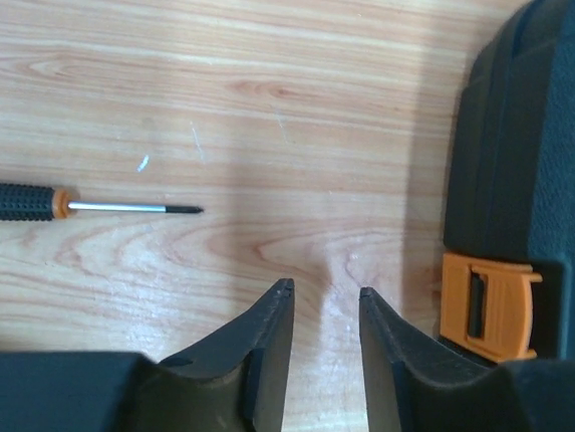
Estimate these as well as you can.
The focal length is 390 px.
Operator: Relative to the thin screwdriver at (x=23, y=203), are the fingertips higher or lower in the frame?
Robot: lower
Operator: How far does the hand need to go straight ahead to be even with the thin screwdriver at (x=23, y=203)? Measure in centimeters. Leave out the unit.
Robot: 1.6
